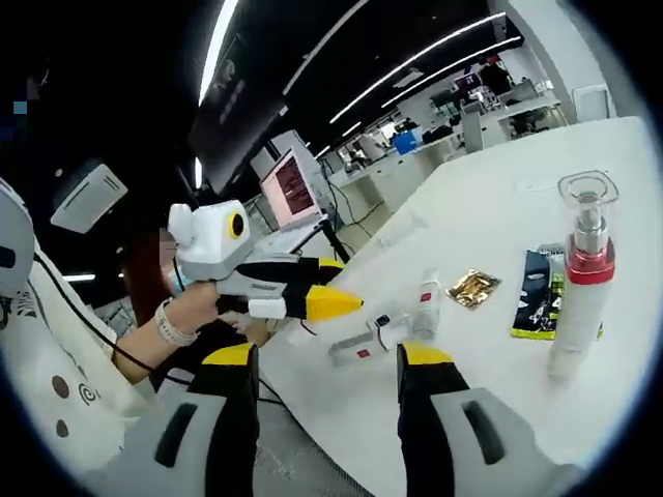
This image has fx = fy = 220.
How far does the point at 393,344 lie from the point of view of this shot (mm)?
257 millimeters.

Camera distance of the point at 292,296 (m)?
0.180 meters.

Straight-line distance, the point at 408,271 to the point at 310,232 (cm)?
32.1 centimeters.

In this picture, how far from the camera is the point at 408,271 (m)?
0.399 meters.

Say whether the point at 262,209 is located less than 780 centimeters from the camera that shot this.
Yes.

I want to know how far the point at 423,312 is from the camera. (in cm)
25.0 centimeters.

